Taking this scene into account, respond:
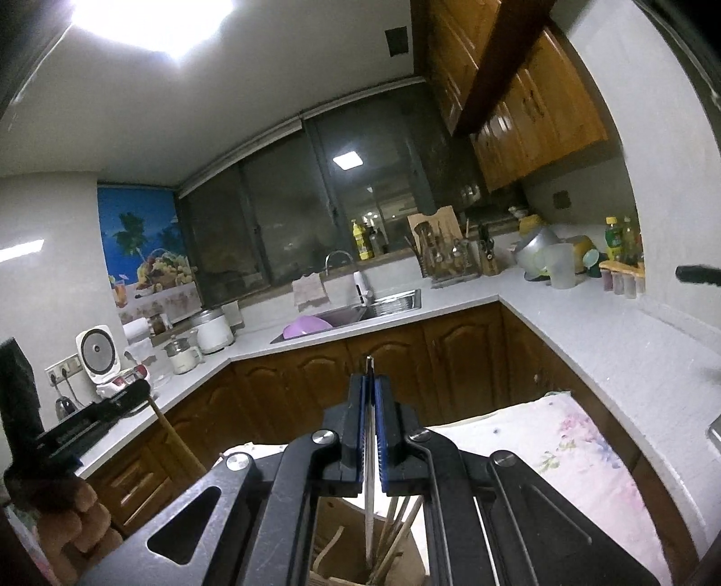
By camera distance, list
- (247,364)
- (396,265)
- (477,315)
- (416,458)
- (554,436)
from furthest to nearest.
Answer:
1. (396,265)
2. (247,364)
3. (477,315)
4. (554,436)
5. (416,458)

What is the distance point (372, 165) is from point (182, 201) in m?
1.73

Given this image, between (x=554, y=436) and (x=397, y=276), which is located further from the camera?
(x=397, y=276)

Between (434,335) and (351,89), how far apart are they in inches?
68.18

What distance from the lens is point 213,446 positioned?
1.11 metres

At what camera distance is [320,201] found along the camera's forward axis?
184.1cm

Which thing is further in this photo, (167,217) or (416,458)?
(167,217)

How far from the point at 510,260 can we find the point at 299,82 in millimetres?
1717

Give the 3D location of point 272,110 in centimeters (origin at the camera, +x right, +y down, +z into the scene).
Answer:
(-64.3, -137.5, 147.1)

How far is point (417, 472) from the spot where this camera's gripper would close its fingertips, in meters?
0.07

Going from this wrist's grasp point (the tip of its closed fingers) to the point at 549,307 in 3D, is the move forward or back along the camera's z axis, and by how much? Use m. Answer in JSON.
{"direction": "forward", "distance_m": 0.627}

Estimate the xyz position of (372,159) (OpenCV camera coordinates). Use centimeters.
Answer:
(4.8, -102.6, 170.7)

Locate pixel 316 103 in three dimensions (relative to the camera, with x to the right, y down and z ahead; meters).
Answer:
(-0.357, -1.478, 1.571)

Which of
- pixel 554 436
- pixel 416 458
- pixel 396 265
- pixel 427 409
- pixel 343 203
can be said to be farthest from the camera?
pixel 343 203

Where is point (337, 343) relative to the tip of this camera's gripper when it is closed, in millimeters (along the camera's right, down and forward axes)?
(-132, 117, 1145)

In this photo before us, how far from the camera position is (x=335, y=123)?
1.68 metres

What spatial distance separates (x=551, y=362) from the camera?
60.7 centimetres

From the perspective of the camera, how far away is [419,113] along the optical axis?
61.03 inches

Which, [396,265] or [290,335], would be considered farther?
[396,265]

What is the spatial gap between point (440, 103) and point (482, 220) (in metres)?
0.83

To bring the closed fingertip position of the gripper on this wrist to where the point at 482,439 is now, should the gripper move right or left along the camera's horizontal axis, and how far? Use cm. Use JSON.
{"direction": "right", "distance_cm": 20.6}

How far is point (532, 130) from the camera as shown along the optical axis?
0.72 meters

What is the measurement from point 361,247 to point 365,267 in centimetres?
12.9

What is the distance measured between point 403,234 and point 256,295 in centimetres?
112.8

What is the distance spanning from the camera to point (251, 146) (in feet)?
5.76

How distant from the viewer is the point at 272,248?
1.99 m

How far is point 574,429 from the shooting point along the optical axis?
1.111 ft
